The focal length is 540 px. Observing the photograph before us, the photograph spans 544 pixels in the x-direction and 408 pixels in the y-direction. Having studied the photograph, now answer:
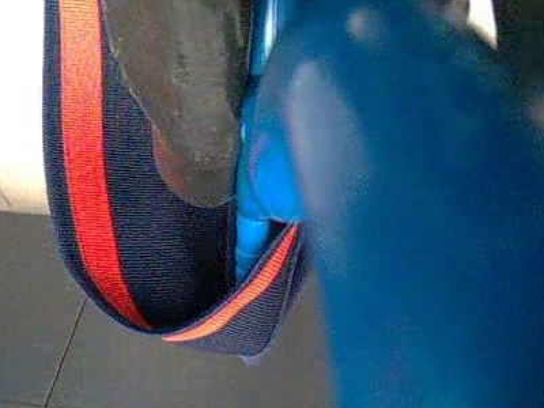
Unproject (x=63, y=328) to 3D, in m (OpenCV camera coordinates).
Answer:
(-0.271, 0.161, 0.671)

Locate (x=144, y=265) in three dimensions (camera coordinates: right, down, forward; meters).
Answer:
(-0.026, 0.013, 0.109)

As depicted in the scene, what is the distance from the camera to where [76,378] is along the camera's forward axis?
626mm

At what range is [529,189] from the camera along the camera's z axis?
0.041 meters

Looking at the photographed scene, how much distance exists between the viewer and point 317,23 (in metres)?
0.066

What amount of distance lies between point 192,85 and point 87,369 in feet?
2.129

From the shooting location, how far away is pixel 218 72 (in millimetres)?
63

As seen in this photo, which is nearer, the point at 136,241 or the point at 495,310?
the point at 495,310

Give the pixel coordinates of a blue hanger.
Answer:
(435,250)

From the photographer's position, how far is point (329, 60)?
0.063 m

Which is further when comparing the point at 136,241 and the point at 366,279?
the point at 136,241

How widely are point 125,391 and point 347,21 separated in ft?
2.076

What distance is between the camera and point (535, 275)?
4.0 centimetres

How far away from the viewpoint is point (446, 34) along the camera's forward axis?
5.9cm

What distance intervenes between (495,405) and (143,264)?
0.082 meters

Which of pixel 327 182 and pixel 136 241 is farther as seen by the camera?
pixel 136 241

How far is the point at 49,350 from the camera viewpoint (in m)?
0.650
